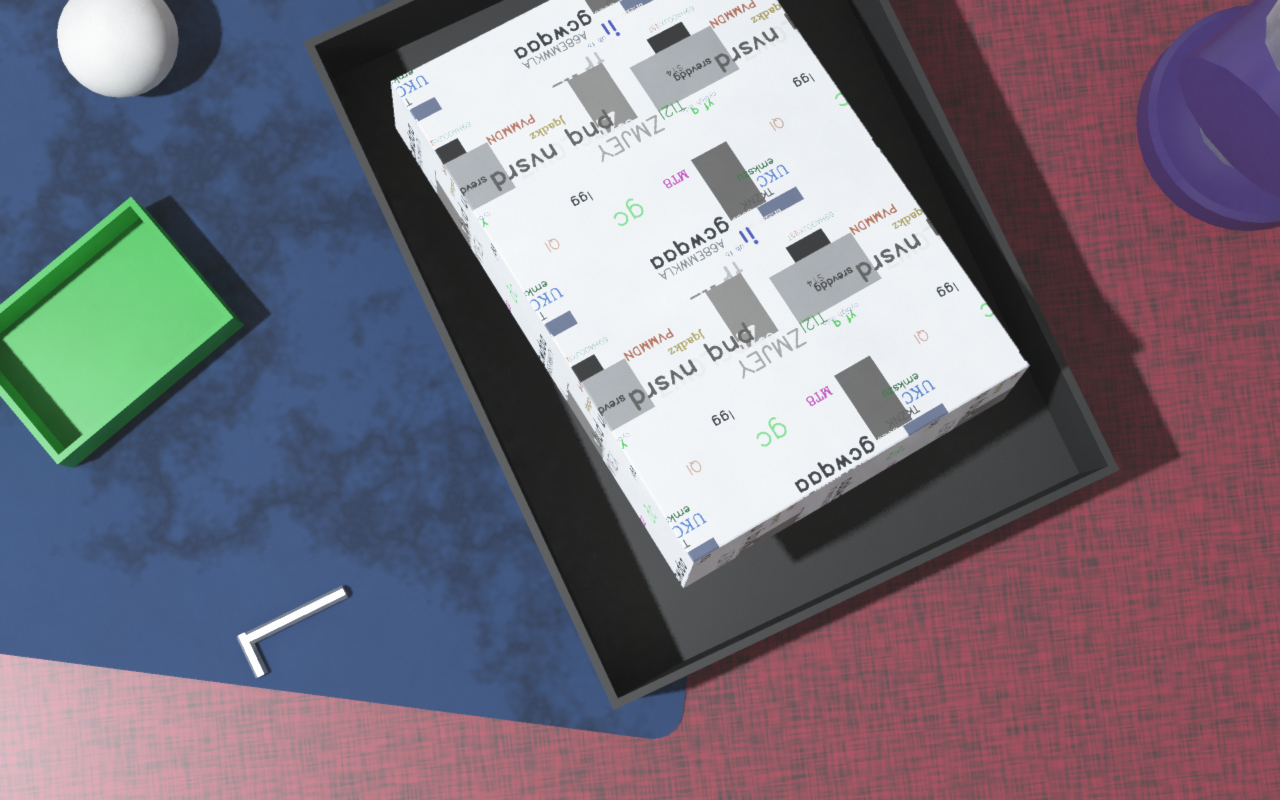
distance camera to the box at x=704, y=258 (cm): 105.7
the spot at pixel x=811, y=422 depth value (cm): 103.4
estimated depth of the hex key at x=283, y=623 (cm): 116.2
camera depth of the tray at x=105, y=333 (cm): 118.1
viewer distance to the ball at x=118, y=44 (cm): 113.5
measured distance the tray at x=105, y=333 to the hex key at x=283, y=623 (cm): 19.6
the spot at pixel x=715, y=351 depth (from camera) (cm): 104.2
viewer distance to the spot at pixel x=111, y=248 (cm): 118.5
